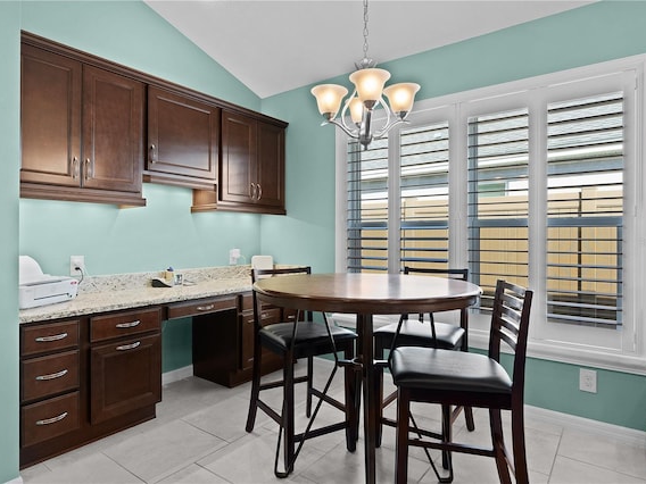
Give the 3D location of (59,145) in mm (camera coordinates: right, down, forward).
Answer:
(-1564, -571, 2421)

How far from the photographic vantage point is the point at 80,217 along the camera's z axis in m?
2.85

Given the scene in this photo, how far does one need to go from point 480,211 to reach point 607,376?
4.27 ft

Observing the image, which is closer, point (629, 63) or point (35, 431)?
point (35, 431)

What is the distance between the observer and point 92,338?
7.65 ft

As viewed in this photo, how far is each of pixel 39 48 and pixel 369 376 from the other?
8.38ft

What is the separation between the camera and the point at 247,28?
3.35 metres

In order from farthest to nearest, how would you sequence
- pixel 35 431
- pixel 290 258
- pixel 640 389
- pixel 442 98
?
pixel 290 258 → pixel 442 98 → pixel 640 389 → pixel 35 431

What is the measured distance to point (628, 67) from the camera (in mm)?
2486

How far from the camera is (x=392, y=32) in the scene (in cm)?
315

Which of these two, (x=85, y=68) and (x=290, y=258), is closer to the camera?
(x=85, y=68)

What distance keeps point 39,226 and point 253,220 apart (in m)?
1.95

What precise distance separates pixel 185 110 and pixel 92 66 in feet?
2.34

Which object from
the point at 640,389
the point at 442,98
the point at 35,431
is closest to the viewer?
the point at 35,431

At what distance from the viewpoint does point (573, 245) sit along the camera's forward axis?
106 inches

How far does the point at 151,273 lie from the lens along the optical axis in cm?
328

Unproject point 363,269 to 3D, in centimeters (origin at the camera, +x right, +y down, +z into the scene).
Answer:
(36, 25, 365)

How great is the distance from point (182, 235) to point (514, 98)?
2797 millimetres

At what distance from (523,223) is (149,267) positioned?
2833 millimetres

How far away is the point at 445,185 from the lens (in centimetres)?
319

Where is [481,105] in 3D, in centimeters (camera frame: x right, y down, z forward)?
(116, -100, 304)

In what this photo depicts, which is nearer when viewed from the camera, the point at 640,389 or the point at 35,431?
the point at 35,431

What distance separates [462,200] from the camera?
311cm
